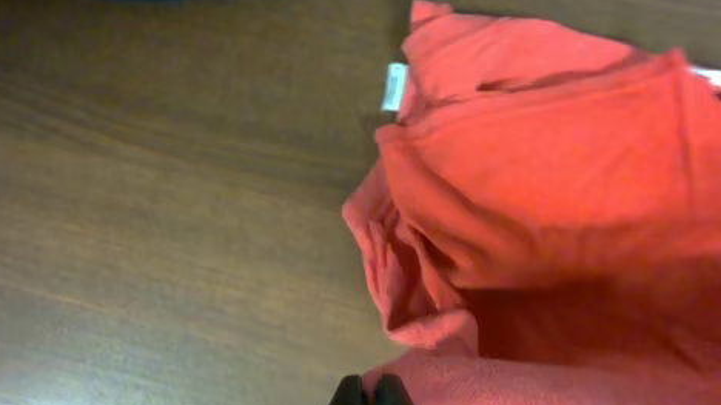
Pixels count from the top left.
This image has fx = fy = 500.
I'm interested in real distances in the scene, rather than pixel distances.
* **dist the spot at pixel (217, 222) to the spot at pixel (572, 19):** 262 mm
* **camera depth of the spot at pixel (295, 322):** 301 mm
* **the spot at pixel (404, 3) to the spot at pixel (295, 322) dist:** 219 mm
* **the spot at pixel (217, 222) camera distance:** 319 mm
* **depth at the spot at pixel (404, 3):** 337 mm
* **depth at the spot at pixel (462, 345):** 265 mm
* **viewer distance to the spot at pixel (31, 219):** 334 mm
